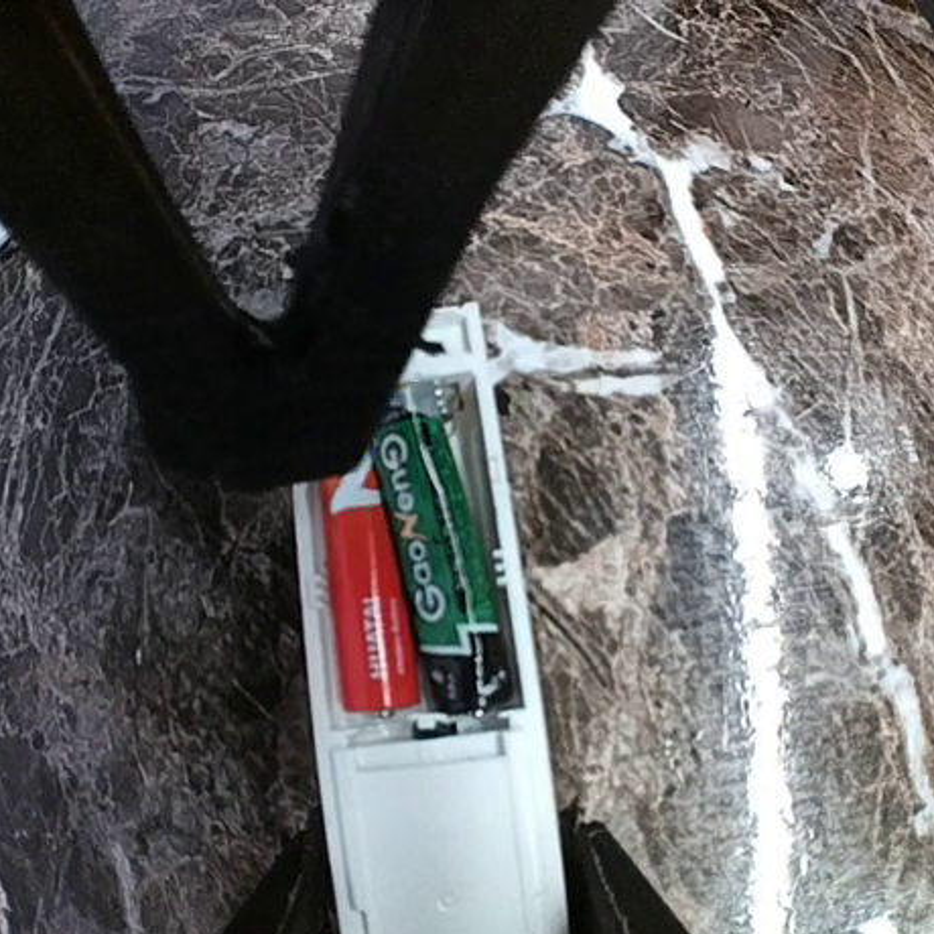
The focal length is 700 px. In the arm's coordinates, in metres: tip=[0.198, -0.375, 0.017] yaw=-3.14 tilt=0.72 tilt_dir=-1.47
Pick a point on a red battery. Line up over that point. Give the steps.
Red battery: pixel (372, 618)
Where the gripper would land: (451, 859)
Offset right in the picture ≈ -0.008 m
Offset up in the picture ≈ 0.034 m
Picture right, in the arm's axes = (cos(yaw), sin(yaw)) = (cos(-3.14), sin(-3.14)) = (-1.000, -0.002)
Picture up, in the arm's axes = (-sin(yaw), cos(yaw)) = (0.002, -1.000)
Move = offset right · picture right + offset up · picture up = -0.008 · (-1.000, -0.002) + 0.034 · (0.002, -1.000) = (0.008, -0.034) m
New position = tip + move = (0.198, -0.375) + (0.008, -0.034) = (0.206, -0.409) m
Length of the move = √(0.008² + (-0.034)²) = 0.035 m
Lined up before moving (within 0.02 m)? 0.035 ≥ 0.02, so no
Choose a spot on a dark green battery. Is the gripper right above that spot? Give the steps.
Dark green battery: pixel (425, 498)
Where the gripper would land: (451, 859)
Offset right in the picture ≈ -0.001 m
Offset up in the picture ≈ 0.049 m
Picture right, in the arm's axes = (cos(yaw), sin(yaw)) = (cos(-3.14), sin(-3.14)) = (-1.000, -0.002)
Picture up, in the arm's axes = (-sin(yaw), cos(yaw)) = (0.002, -1.000)
Move = offset right · picture right + offset up · picture up = -0.001 · (-1.000, -0.002) + 0.049 · (0.002, -1.000) = (0.001, -0.049) m
New position = tip + move = (0.198, -0.375) + (0.001, -0.049) = (0.199, -0.424) m
Length of the move = √(0.001² + (-0.049)²) = 0.049 m
Lined up (within 0.02 m)? 0.049 ≥ 0.02, so no
